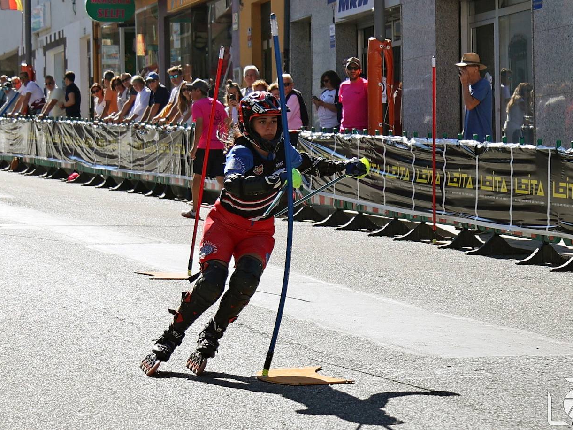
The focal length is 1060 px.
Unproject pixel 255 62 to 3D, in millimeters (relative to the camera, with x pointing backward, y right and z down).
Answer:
(-27010, -802, -3896)

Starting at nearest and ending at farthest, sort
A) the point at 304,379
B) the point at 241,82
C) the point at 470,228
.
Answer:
the point at 304,379 → the point at 470,228 → the point at 241,82

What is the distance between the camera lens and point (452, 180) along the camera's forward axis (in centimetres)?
1233

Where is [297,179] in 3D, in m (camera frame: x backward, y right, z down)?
(-5.87, 0.06, -0.20)

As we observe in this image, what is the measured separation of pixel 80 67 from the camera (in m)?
42.4

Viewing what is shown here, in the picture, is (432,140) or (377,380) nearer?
(377,380)

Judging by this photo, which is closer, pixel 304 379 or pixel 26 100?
pixel 304 379

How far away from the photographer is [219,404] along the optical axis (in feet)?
18.1

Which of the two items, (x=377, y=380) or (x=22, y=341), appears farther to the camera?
(x=22, y=341)

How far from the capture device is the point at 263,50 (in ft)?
88.0

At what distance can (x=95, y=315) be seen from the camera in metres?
7.93

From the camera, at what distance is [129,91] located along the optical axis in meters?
22.7

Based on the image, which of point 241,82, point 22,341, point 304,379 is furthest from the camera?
point 241,82

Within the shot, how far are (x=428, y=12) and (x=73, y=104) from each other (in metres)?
9.06

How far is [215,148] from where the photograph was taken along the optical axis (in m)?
15.2

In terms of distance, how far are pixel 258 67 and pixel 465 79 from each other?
14608mm

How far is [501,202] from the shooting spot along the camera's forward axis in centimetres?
1159

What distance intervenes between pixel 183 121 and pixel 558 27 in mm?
6478

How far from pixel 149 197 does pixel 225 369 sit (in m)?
12.5

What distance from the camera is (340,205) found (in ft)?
48.1

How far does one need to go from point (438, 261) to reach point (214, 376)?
544cm

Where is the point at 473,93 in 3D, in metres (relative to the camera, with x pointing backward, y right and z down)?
(-12.93, 2.29, -1.49)

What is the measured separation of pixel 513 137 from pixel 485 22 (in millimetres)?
2660
